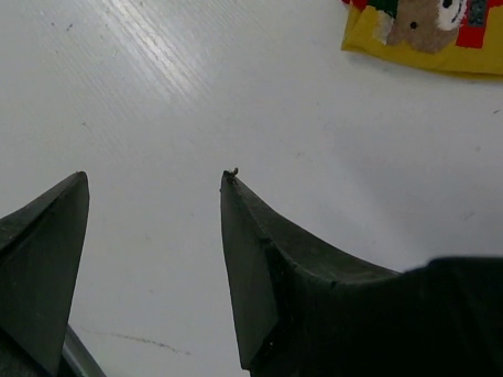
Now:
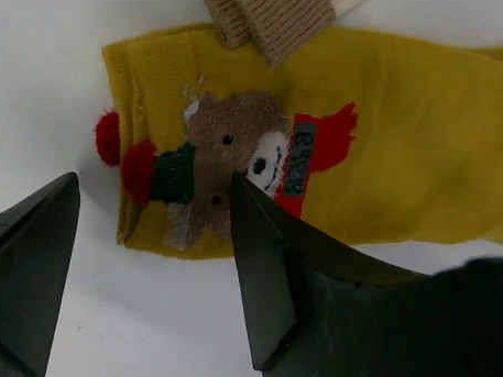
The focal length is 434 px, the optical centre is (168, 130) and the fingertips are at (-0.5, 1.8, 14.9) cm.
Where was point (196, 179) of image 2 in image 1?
[399, 6]
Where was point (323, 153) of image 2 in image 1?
out of view
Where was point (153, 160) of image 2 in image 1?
out of view
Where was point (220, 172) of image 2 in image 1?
[417, 3]
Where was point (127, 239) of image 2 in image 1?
[348, 37]
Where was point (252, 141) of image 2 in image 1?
out of view
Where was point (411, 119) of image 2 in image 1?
out of view
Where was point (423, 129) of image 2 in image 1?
out of view
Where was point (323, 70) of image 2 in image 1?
out of view
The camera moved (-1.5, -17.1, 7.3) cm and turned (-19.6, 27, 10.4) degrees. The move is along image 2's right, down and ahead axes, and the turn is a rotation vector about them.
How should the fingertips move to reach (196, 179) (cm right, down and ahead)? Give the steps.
In image 1: (399, 6)
Lens distortion: small
With the camera's turn undone = (399, 6) rotated by (19.6, -27, -10.4) degrees = (153, -179)
Parallax in y = -179 − 179 = -358 px
Pixels from centre = -179 − 130 = -309 px
Depth = (focal length × move down − pixels from centre × move ahead) ÷ parallax = (434 × (-17.1) − (-309) × 7.3) ÷ (-358) = (-7421.4 − (-2255.7)) ÷ (-358) = -5165.7 ÷ (-358) = 14.4 cm
Right of the camera = (x − centre x) × depth ÷ focal length = (196 − 168) × 14.4 ÷ 434 = 0.9 cm
Down from the camera = (y − centre y) × depth ÷ focal length = (179 − 130) × 14.4 ÷ 434 = 1.6 cm
Offset = (right, down, depth) − fingertips = (0.9, 1.6, 14.4) − (-0.5, 1.8, 14.9) = (1.4, -0.2, -0.5) cm
Is that point where the fingertips would close? yes
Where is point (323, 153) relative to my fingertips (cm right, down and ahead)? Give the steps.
In image 1: out of view, so can't triangulate
Estimated depth ≈ 14.6 cm
Right of the camera = (x − centre x) × depth ÷ focal length = (323 − 168) × 14.6 ÷ 434 = 5.2 cm
Down from the camera = (y − centre y) × depth ÷ focal length = (153 − 130) × 14.6 ÷ 434 = 0.8 cm
Offset = (right, down, depth) − fingertips = (5.2, 0.8, 14.6) − (-0.5, 1.8, 14.9) = (5.7, -1.0, -0.3) cm
Is that point where the fingertips would close? no
